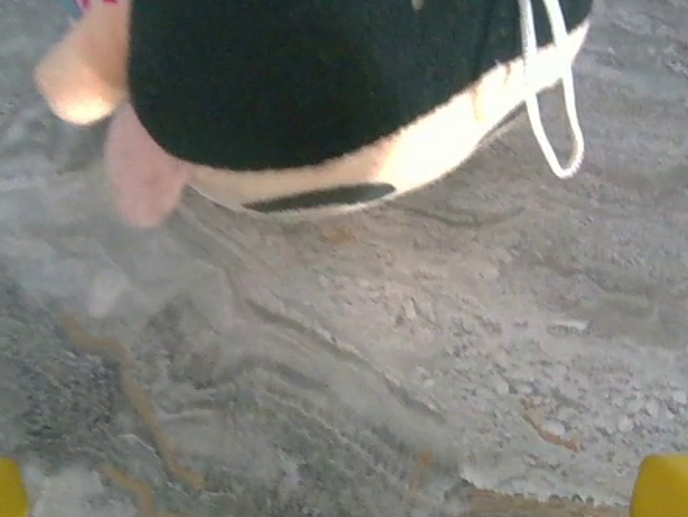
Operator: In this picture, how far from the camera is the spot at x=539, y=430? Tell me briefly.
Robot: Estimated at 14.5cm.
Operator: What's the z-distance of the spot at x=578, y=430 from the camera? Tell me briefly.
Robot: 14.5cm or so.
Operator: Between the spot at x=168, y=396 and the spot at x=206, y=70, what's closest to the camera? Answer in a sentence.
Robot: I'd say the spot at x=206, y=70.
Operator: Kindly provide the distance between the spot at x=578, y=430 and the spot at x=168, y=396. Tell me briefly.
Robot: Approximately 9.9cm.
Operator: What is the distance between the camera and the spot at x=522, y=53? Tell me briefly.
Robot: About 12.4cm from the camera.
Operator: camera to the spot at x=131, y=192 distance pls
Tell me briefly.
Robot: 13.1cm.
